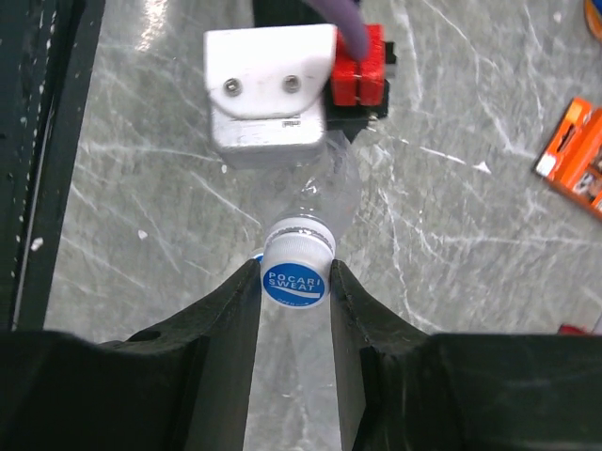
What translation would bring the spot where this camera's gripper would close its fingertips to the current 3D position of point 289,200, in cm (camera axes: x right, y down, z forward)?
(-0.3, -2.9, 1.8)

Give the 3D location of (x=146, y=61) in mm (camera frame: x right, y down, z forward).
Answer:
(-147, -147, 334)

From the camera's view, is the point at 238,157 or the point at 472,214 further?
the point at 472,214

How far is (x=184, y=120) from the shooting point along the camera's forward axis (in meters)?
0.35

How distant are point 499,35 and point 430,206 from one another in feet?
0.65

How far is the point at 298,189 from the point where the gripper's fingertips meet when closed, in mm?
39

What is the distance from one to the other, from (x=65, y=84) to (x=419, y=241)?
39.6 centimetres

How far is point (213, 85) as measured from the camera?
0.12 meters

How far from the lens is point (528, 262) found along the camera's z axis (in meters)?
0.48

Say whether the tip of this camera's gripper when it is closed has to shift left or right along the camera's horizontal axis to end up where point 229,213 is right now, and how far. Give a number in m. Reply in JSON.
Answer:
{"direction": "left", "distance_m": 0.076}

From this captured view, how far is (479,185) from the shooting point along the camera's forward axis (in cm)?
43.7

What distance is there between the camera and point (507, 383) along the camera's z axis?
0.03 metres

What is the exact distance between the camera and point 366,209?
16.36 inches

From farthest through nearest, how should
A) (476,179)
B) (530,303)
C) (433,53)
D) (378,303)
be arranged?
(530,303), (476,179), (433,53), (378,303)

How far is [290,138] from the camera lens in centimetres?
12.7

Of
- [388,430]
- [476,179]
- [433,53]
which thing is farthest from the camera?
[476,179]

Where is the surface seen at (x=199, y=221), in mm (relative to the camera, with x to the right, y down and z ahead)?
(-111, -2, 382)

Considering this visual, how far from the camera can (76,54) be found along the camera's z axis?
1.062 feet

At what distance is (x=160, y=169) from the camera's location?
1.183 ft

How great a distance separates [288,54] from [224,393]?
0.10 m

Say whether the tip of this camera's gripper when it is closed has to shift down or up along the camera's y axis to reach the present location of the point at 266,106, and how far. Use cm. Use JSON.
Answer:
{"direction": "up", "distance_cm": 5.8}

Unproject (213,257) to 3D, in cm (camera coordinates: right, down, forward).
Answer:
(-10.1, 3.7, 39.4)

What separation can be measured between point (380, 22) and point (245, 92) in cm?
30.2

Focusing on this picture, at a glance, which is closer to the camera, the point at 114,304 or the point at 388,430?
the point at 388,430

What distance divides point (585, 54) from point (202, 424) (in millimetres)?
539

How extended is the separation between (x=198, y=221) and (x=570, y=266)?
48.9 centimetres

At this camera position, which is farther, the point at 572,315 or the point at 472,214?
the point at 572,315
